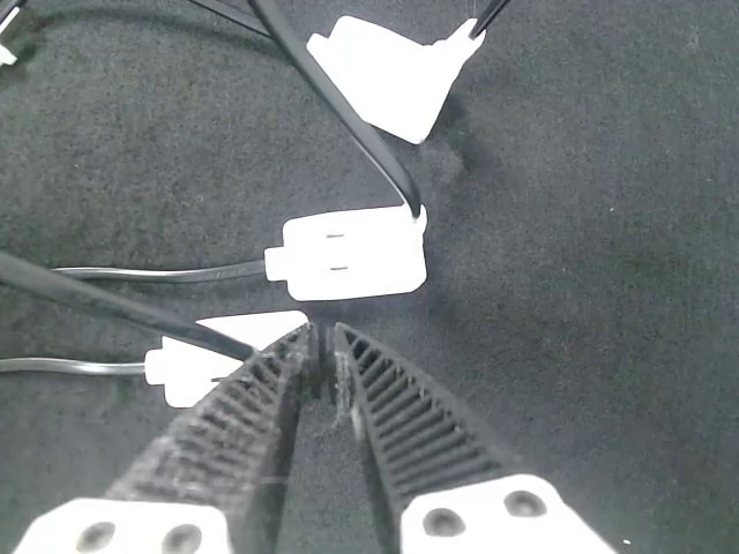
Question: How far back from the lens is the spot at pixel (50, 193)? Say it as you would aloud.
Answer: One hundred ninety-four millimetres.

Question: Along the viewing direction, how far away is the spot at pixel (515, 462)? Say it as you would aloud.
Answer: Eighty-seven millimetres.

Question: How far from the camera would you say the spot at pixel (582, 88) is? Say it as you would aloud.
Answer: Two hundred eleven millimetres.

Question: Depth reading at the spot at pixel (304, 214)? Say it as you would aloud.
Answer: One hundred ninety-eight millimetres.

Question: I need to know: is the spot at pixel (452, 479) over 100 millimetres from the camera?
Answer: No.

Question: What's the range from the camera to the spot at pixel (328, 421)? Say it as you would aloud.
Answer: One hundred ninety millimetres.

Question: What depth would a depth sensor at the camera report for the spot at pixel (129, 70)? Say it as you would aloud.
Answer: Two hundred two millimetres.

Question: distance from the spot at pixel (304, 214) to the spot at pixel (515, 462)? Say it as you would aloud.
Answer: One hundred thirty-two millimetres.

